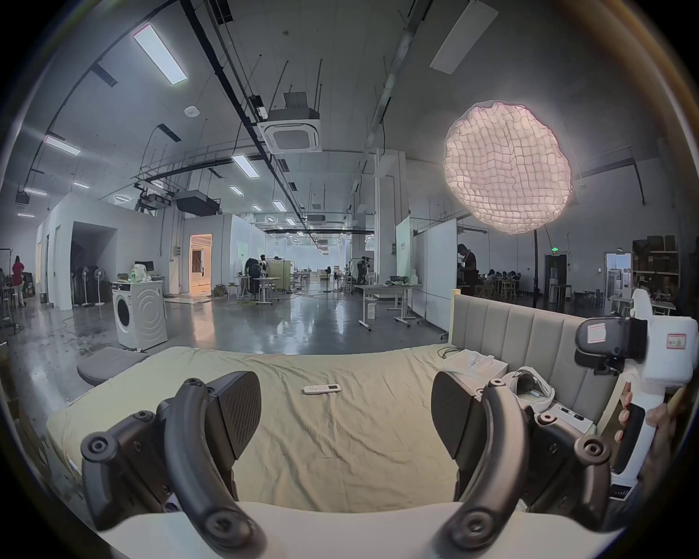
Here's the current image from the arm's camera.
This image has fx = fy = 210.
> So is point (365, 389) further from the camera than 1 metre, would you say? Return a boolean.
False
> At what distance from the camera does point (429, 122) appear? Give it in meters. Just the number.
4.28
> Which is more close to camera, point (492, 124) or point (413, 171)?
point (492, 124)
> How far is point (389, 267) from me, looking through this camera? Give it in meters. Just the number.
6.32
